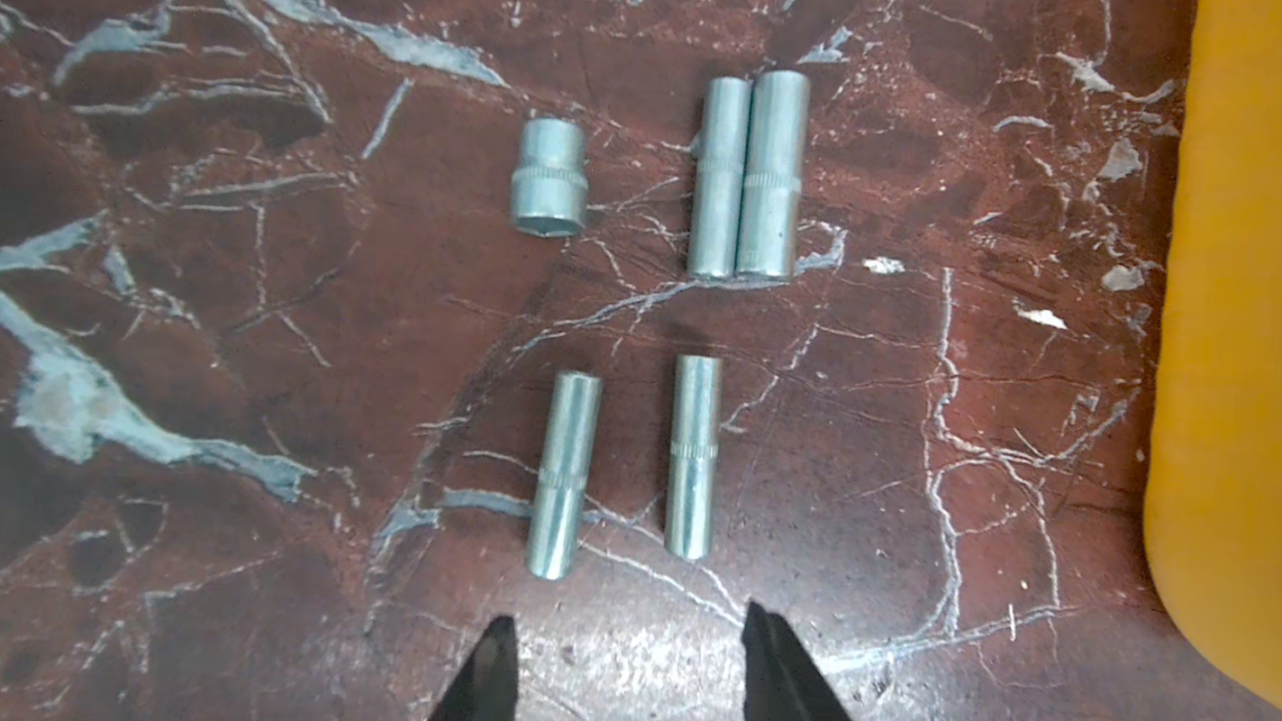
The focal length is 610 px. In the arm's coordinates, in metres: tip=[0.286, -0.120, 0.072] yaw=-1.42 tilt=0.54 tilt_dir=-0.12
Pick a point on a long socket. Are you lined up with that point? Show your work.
Long socket: at (560, 492)
Where the gripper would land: (596, 521)
Error right in the image: about -0.010 m
Error up in the image: about 0.010 m
Image right, in the arm's axes = (cos(yaw), sin(yaw)) = (cos(-1.42), sin(-1.42)) = (0.150, -0.989)
Image up, in the arm's axes = (-sin(yaw), cos(yaw)) = (0.989, 0.150)
Move = error right * image right + error up * image up = -0.010 * (0.150, -0.989) + 0.010 * (0.989, 0.150) = (0.008, 0.011) m
Goal = tip + move = (0.286, -0.120) + (0.008, 0.011) = (0.294, -0.109) m
Distance to move = sqrt(0.008^2 + 0.011^2) = 0.014 m
Lined up (within 0.02 m)? 0.014 < 0.02, so yes
